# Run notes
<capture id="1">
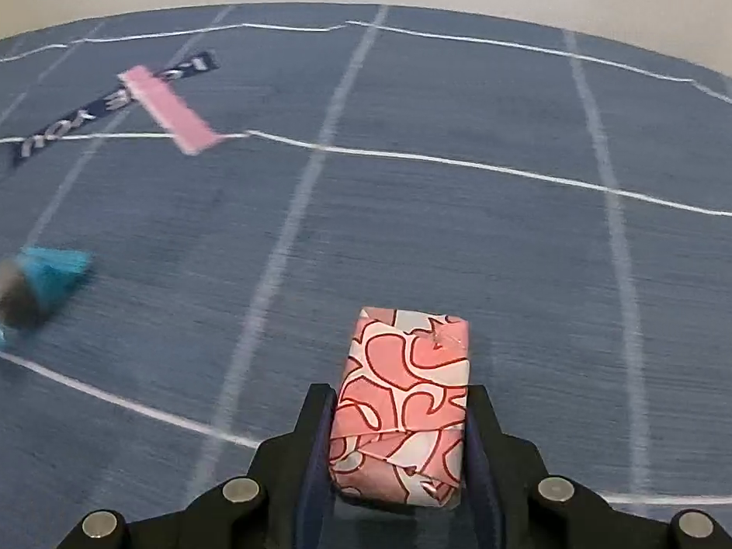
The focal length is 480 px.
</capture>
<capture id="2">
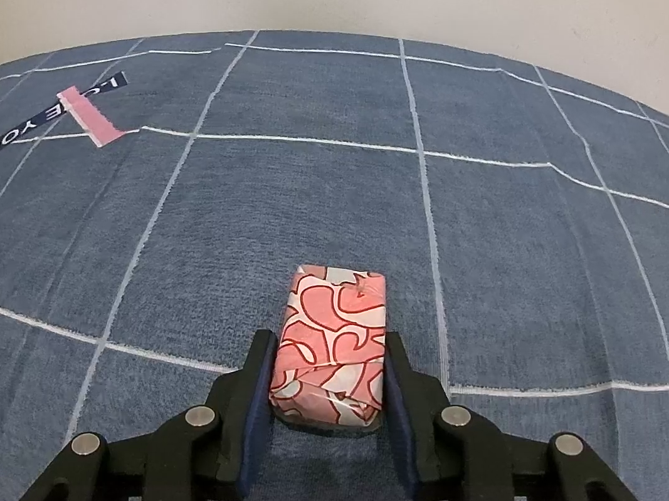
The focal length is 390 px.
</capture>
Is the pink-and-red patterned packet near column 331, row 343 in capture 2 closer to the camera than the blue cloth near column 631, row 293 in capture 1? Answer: yes
